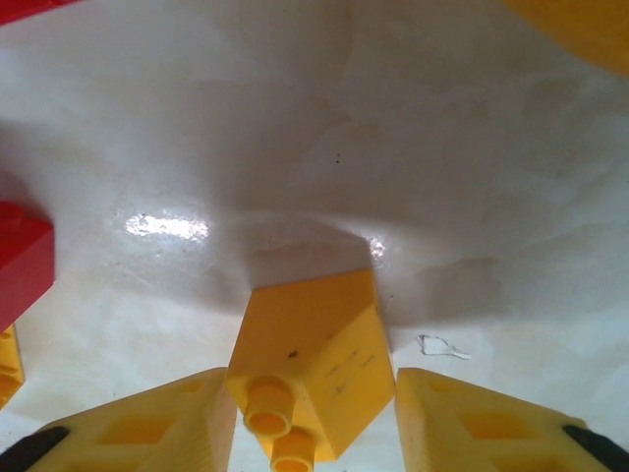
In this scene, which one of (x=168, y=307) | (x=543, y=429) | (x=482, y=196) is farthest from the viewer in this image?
(x=168, y=307)

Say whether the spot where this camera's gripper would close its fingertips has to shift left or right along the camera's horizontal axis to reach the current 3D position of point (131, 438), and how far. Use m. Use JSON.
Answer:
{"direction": "left", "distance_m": 0.034}

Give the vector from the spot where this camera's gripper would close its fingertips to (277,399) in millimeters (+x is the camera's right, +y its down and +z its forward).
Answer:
(-8, -4, -19)

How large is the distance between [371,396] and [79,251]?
0.264ft

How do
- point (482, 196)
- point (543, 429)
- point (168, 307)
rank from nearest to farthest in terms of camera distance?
1. point (543, 429)
2. point (482, 196)
3. point (168, 307)

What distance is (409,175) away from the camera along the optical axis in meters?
0.081

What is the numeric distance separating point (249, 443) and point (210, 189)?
0.098 metres

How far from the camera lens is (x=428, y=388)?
0.256 ft

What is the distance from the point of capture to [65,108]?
0.257 feet

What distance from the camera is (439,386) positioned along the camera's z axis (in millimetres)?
80

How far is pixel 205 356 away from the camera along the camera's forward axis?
0.114 metres

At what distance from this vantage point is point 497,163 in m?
0.079

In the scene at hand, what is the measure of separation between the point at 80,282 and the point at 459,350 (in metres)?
0.105

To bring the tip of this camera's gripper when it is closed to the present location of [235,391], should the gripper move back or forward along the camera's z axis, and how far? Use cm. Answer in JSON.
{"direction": "back", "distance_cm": 1.7}

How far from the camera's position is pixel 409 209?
0.085 m

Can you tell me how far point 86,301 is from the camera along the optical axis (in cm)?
10.6

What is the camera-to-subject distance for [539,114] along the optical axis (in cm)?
7.3

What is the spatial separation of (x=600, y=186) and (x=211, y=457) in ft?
0.313

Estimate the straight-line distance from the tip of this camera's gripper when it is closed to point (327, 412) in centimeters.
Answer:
1.3

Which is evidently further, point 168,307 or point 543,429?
point 168,307

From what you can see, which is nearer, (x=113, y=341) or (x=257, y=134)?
(x=257, y=134)

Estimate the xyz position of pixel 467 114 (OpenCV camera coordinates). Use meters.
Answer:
(0.029, -0.024, 0.074)

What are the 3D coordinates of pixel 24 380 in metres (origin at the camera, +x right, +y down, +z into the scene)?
(-0.095, 0.046, 0.125)

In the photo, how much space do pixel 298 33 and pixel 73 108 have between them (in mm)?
48

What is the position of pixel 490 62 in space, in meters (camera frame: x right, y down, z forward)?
(0.032, -0.032, 0.069)

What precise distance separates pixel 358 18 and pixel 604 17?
0.041 meters
